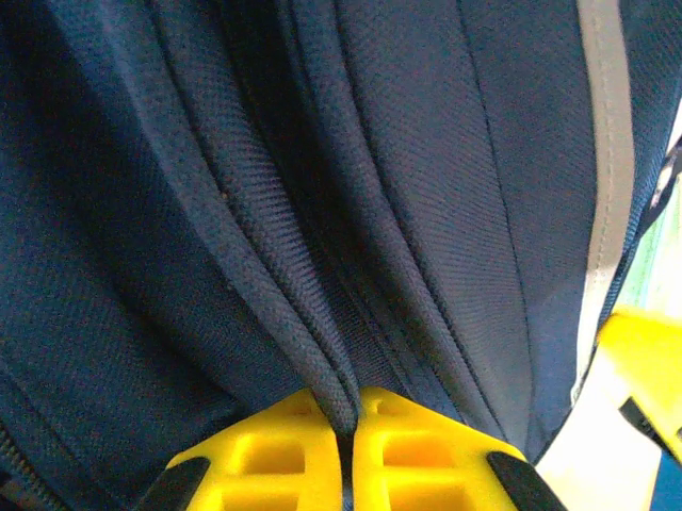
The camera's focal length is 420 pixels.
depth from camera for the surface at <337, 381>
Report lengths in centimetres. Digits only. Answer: 7.1
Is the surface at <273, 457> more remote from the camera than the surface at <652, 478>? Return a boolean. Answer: false
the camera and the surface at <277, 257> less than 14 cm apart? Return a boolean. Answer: true
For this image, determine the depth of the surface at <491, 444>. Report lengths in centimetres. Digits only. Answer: 6.6
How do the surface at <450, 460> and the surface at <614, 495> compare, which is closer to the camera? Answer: surface at <450, 460>
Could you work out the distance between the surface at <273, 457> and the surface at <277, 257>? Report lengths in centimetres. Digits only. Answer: 3.6
